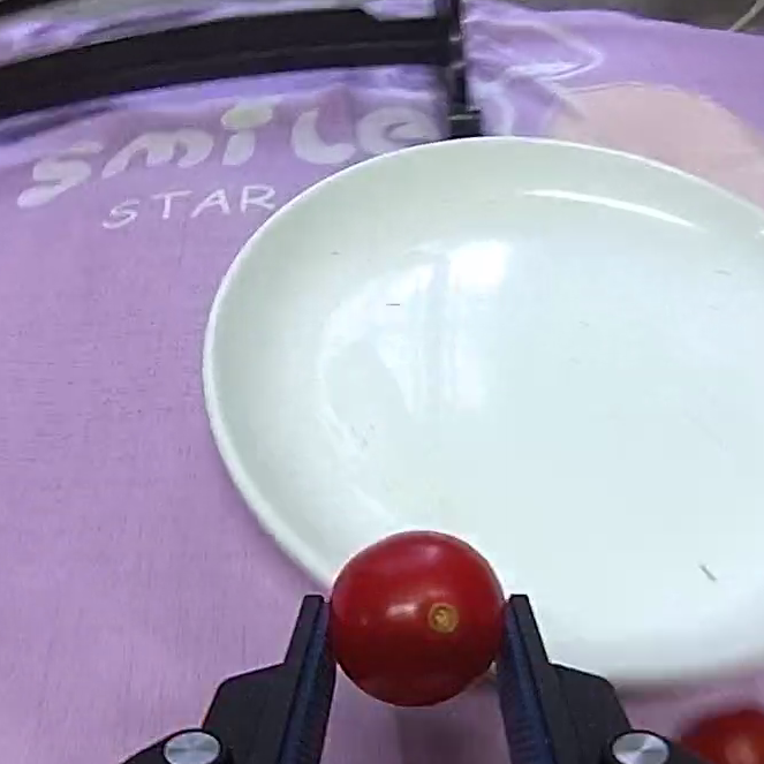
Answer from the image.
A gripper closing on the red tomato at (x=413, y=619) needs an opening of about 2.8cm.
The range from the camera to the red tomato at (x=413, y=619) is 10.7cm.
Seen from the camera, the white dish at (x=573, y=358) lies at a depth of 26.4cm.
